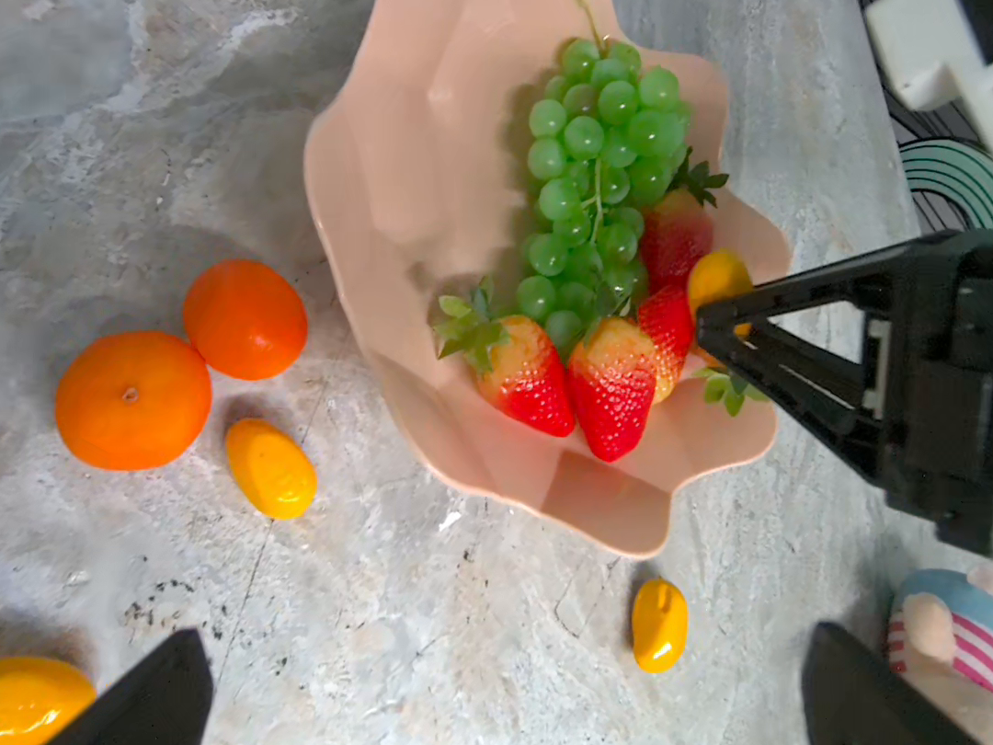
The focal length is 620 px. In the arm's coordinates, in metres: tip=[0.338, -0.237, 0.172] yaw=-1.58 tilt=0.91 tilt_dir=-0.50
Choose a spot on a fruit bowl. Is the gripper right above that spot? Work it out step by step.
Fruit bowl: pixel (420, 135)
Going straight down, the gripper lands at: (263, 572)
Offset right in the picture ≈ 0.042 m
Offset up in the picture ≈ 0.168 m
Picture right, in the arm's axes = (cos(yaw), sin(yaw)) = (cos(-1.58), sin(-1.58)) = (-0.009, -1.000)
Picture up, in the arm's axes = (-sin(yaw), cos(yaw)) = (1.000, -0.009)
Move = offset right * picture right + offset up * picture up = 0.042 * (-0.009, -1.000) + 0.168 * (1.000, -0.009) = (0.168, -0.044) m
Goal = tip + move = (0.338, -0.237) + (0.168, -0.044) = (0.506, -0.281) m
Length of the move = sqrt(0.168^2 + (-0.044)^2) = 0.174 m
Lined up (within 0.02 m)? 0.174 >= 0.02, so no
